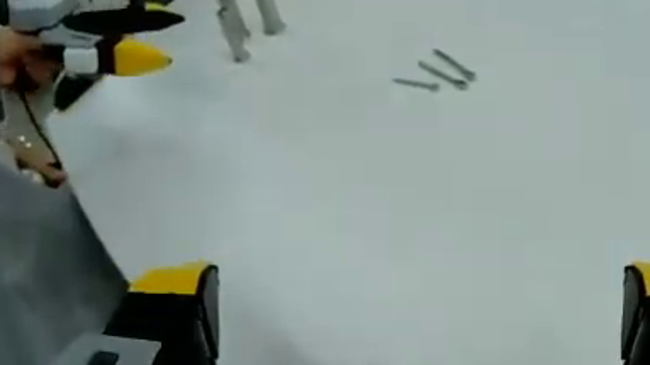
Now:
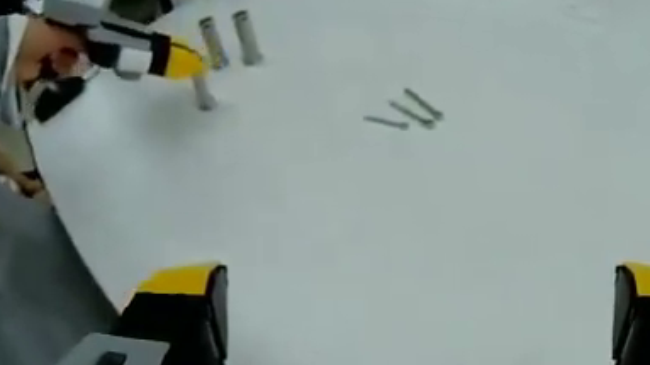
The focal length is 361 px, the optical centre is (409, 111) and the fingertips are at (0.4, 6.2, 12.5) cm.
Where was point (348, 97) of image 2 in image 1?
[373, 62]
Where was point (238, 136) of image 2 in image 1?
[261, 108]
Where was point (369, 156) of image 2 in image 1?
[398, 120]
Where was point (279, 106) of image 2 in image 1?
[303, 73]
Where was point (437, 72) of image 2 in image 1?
[463, 31]
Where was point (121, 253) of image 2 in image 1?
[142, 238]
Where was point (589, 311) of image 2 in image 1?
[606, 291]
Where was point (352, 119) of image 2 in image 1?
[378, 85]
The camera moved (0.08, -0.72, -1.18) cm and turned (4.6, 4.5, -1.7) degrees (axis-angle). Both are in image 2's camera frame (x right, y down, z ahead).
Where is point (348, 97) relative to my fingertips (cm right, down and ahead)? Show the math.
In image 1: (373, 62)
Lens distortion: small
Corrected for the turn = (373, 62) rotated by (-4.6, -4.5, 1.7) degrees = (346, 89)
Shift in y = 89 - 97 = -8 px, too small to triangulate
Estimated depth ≈ 34.7 cm
Right of the camera = (x - centre x) · depth / focal length = (348 - 409) · 34.7 / 361 = -5.9 cm
Down from the camera = (y - centre y) · depth / focal length = (97 - 111) · 34.7 / 361 = -1.3 cm
From the fingertips = (right, down, depth) - fingertips = (-5.9, -1.3, 34.7) - (0.4, 6.2, 12.5) = (-6.3, -7.5, 22.2) cm
Would closing now pinch that exact spot? no
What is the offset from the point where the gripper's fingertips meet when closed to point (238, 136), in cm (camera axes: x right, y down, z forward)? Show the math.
In image 1: (261, 108)
Lens distortion: too large to triangulate
Estimated depth ≈ 30.8 cm
Right of the camera ≈ -15.9 cm
Down from the camera ≈ 2.4 cm
From the fingertips = (right, down, depth) - fingertips = (-15.9, 2.4, 30.8) - (0.4, 6.2, 12.5) = (-16.3, -3.8, 18.3) cm
Would closing now pinch that exact spot? no
